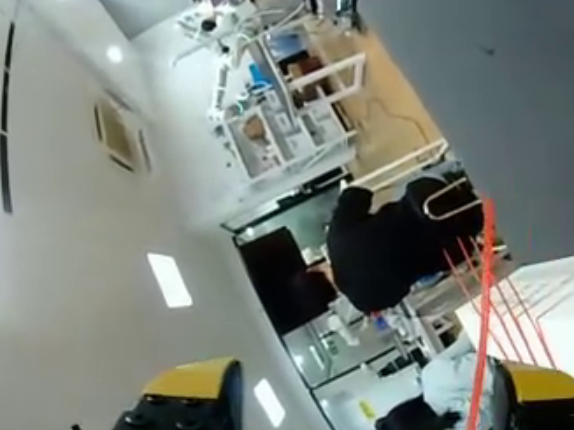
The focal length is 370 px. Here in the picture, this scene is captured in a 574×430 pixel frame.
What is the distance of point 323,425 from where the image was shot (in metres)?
5.407

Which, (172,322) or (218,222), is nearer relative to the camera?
(172,322)

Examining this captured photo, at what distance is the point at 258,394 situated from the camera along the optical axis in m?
4.443

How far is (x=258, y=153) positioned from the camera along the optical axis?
4901 mm

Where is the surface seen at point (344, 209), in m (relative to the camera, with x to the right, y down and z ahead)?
(0.247, -0.023, 1.570)

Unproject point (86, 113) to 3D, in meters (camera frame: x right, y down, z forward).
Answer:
(-2.135, -1.003, 3.353)

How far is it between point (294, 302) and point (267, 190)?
10.033 feet

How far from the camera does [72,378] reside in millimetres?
1760

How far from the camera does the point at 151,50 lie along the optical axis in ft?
17.220

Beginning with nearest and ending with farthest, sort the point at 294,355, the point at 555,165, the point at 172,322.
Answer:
1. the point at 555,165
2. the point at 172,322
3. the point at 294,355

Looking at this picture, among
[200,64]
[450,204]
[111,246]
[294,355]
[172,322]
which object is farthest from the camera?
[294,355]

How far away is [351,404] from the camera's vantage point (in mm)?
5424

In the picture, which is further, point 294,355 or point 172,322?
point 294,355

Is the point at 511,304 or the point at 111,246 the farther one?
the point at 111,246

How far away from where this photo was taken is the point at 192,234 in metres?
5.146

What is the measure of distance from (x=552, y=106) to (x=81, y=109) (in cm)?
393.7

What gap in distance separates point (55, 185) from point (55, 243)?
1.655 feet

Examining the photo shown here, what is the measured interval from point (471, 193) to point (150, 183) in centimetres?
395.8

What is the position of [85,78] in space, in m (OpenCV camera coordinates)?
(-2.337, -1.453, 3.500)

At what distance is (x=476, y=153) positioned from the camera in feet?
1.327

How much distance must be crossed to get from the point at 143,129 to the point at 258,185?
1844 mm

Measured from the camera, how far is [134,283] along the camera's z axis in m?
3.073

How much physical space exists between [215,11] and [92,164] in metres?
1.757
